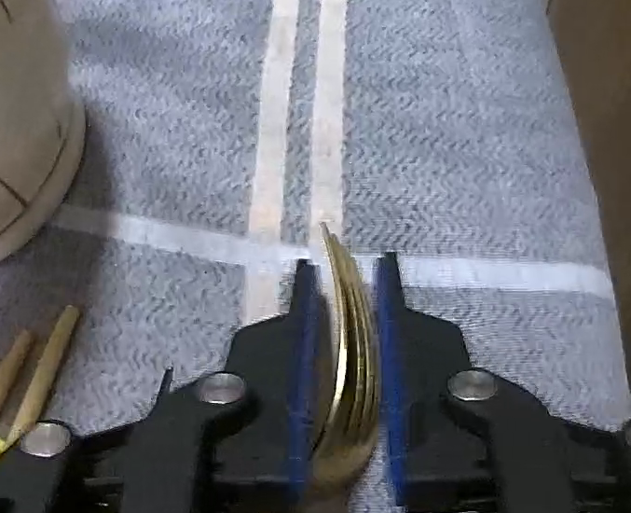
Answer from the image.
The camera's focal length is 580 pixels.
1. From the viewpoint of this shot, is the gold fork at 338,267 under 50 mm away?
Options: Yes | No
No
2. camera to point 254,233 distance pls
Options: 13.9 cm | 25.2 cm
13.9 cm
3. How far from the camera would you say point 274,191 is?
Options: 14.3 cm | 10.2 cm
14.3 cm
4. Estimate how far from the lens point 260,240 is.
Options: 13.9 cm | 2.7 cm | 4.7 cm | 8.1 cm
13.9 cm
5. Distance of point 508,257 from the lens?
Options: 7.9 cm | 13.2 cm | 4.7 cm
13.2 cm
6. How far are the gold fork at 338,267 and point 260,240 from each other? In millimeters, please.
21 mm
